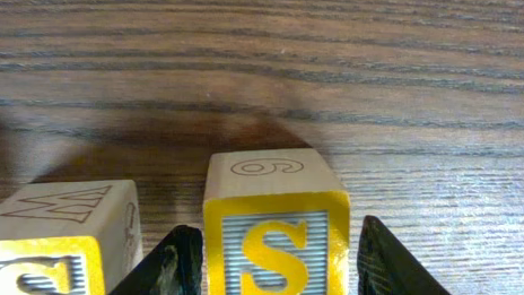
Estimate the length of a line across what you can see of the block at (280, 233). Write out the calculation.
Physical size: about 3.0 cm
Edge pixels: (204, 233), (348, 233)
Size in the image = 348 - 204 = 144 px
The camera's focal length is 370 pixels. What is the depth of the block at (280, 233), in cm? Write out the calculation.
Distance = focal length * physical size / size in the image = 370 * 3.0 / 144 = 7.7 cm
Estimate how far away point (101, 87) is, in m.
0.097
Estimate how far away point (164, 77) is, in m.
0.098
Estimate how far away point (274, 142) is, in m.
0.105
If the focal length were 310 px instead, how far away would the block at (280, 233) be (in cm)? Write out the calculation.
Distance = focal length * physical size / size in the image = 310 * 3.0 / 144 = 6.5 cm
